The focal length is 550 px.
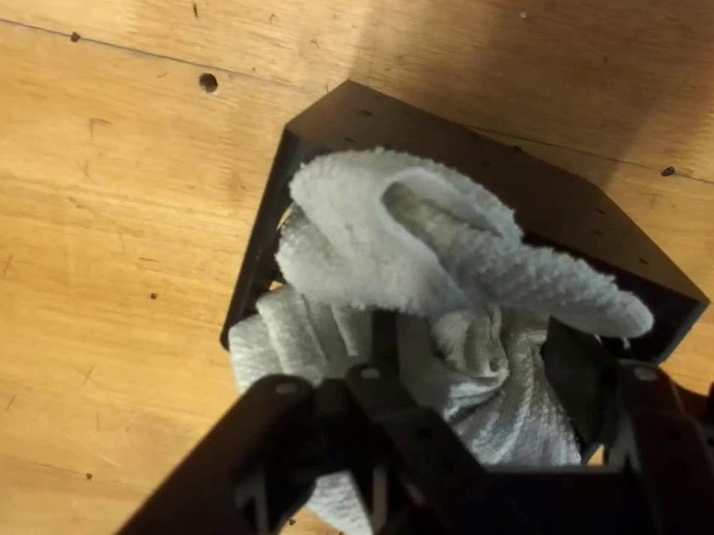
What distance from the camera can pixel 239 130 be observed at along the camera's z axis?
0.29m

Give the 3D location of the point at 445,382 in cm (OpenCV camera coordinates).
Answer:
(2.8, 3.6, 17.0)

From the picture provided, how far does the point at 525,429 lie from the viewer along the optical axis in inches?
6.79

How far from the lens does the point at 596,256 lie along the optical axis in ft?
0.53

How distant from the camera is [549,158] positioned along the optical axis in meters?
0.28

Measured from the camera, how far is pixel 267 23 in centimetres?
26.6

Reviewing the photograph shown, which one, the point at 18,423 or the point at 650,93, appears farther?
the point at 18,423

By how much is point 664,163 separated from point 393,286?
0.660ft

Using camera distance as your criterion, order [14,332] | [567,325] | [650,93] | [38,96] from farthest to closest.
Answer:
[14,332] > [38,96] > [650,93] > [567,325]

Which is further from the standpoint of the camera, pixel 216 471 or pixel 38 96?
pixel 38 96

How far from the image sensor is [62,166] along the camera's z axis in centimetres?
31.1

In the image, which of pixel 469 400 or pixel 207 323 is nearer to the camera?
pixel 469 400

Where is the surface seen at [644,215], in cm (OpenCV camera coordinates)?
(15.0, -2.7, 28.1)

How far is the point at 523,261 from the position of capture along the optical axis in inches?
5.32

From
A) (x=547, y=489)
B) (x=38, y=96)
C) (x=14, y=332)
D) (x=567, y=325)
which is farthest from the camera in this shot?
(x=14, y=332)

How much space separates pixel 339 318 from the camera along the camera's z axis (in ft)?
0.55

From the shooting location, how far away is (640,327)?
0.463ft

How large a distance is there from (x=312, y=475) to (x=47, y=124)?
10.70 inches

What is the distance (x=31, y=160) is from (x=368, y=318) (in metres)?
0.25

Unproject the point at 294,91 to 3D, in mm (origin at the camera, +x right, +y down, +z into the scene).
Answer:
(-32, -89, 278)

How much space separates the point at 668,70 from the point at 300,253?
208 millimetres

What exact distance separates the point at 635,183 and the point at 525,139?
0.203ft

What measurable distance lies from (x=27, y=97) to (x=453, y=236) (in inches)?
10.57
